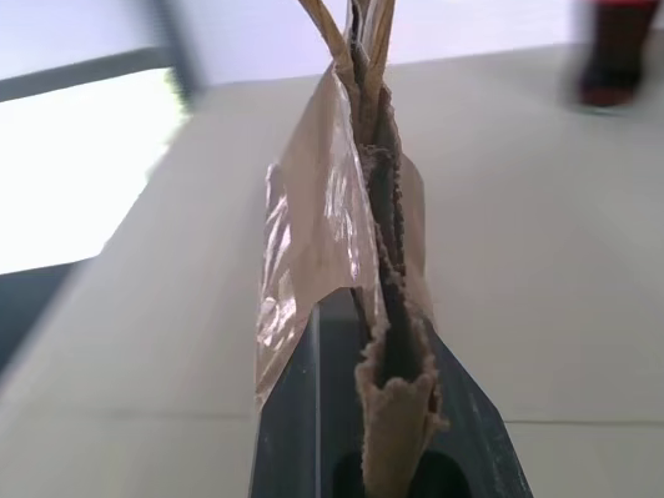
Operator: Quick one: depth of the spot at pixel (436, 468) (m)? Roughly is fine.
Robot: 0.06 m
Operator: Report the depth value at the spot at pixel (456, 443). (Unit: m) Roughly is fine.
Robot: 0.06 m
Operator: What's the z-distance of the spot at pixel (180, 310) from the camera (m)? Roughly is fine.
Robot: 0.32 m
Operator: Which object, the spot at pixel (71, 441) or the spot at pixel (125, 257), has more distance to the camera?
Robot: the spot at pixel (125, 257)
Operator: Can you tell how far the spot at pixel (144, 411) is from the camera (m)? Roughly is fine.
Robot: 0.26 m
Operator: Depth to the spot at pixel (343, 300), please. (Unit: m) Roughly is fine.
Robot: 0.08 m
